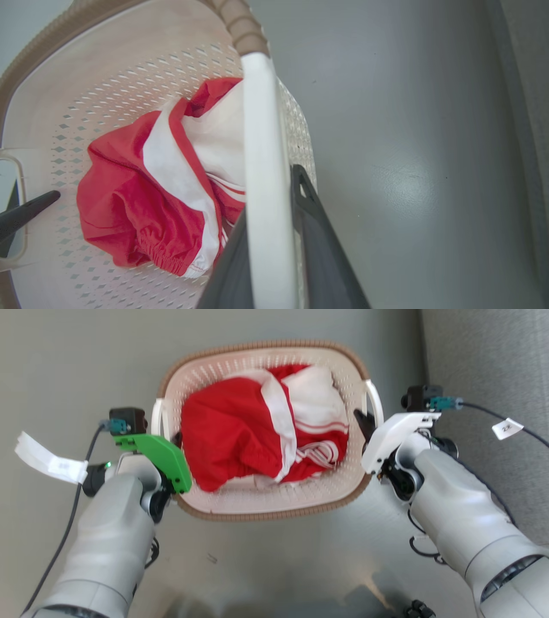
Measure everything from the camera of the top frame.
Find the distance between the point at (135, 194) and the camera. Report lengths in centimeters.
16.6 centimeters.

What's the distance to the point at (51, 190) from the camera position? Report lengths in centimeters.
18.8 centimeters.

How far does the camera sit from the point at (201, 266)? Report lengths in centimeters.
17.7 centimeters.

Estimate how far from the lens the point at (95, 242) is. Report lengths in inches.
7.1 inches.

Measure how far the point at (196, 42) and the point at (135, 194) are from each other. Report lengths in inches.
4.9 inches.

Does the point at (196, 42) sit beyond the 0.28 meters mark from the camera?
No.

